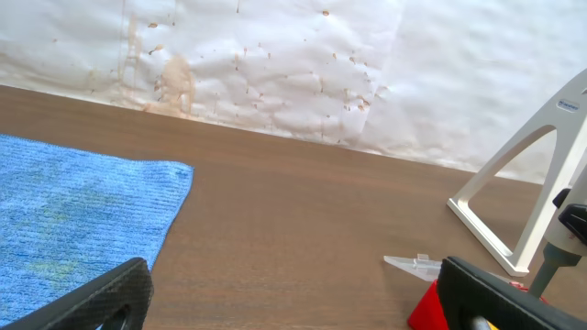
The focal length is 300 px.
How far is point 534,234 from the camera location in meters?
0.394

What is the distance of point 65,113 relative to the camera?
489 mm

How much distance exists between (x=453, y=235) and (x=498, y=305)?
459 mm

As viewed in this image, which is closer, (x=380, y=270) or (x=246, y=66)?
(x=380, y=270)

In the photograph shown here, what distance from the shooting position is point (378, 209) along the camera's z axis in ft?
1.560

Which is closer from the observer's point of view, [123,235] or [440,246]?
[123,235]

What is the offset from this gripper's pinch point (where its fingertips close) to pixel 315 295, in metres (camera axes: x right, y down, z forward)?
(0.029, 0.097, 0.208)

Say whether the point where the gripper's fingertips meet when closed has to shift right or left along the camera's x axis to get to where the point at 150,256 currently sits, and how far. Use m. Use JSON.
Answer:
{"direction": "left", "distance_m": 0.134}

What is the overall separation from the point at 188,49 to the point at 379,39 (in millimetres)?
356

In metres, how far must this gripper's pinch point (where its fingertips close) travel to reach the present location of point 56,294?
0.243

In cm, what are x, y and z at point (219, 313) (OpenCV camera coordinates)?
(-6.0, 13.0, 26.2)

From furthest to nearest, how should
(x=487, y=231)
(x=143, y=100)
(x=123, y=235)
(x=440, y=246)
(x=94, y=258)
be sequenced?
1. (x=143, y=100)
2. (x=487, y=231)
3. (x=440, y=246)
4. (x=123, y=235)
5. (x=94, y=258)

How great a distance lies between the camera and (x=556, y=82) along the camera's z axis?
2.164 feet

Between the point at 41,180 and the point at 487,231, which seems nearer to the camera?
the point at 41,180

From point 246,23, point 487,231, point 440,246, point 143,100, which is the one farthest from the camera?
point 143,100

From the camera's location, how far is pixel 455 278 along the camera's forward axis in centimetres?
8.2

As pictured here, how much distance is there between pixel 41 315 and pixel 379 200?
48.5 cm

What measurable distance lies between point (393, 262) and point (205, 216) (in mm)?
240

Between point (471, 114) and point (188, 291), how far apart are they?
26.86 inches

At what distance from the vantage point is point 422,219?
48.3cm

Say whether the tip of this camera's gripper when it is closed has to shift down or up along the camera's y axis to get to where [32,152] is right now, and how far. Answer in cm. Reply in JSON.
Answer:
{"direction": "up", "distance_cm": 5.3}

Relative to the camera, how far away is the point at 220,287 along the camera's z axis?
0.285 metres

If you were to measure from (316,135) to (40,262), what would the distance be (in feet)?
1.631

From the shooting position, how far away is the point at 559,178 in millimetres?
374

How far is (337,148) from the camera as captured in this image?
2.099 ft

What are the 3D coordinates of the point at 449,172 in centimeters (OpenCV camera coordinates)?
(37.6, 1.5, 68.6)

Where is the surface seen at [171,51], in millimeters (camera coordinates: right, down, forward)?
(-207, -205, 531)
